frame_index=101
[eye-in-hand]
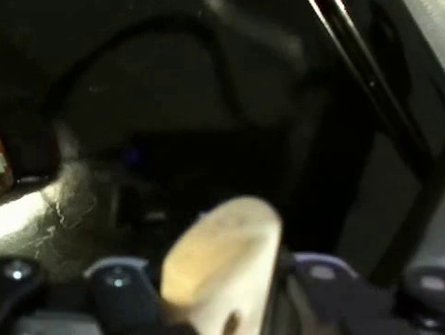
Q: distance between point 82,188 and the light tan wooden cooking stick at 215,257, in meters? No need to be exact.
0.16 metres
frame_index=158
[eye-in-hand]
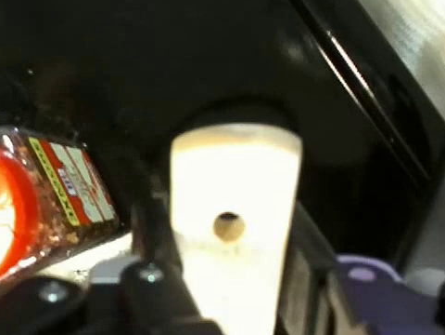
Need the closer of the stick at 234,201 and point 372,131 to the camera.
The stick at 234,201
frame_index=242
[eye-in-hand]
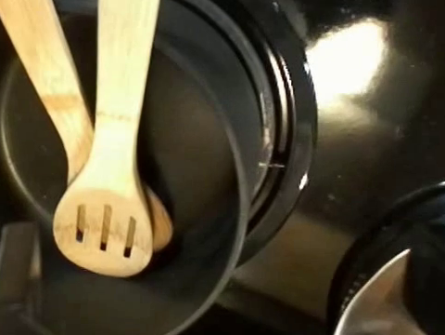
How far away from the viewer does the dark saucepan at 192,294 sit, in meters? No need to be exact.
0.35 metres
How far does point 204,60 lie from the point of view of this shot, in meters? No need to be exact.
0.33 metres
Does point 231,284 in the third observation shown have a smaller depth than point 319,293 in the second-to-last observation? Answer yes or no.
No
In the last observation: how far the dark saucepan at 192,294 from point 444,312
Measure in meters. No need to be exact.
0.21 metres
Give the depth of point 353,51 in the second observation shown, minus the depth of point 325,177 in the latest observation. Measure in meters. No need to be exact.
-0.06 metres
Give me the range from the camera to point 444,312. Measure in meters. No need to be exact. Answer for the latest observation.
0.15 metres
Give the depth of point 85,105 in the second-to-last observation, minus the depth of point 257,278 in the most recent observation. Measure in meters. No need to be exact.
-0.08 metres
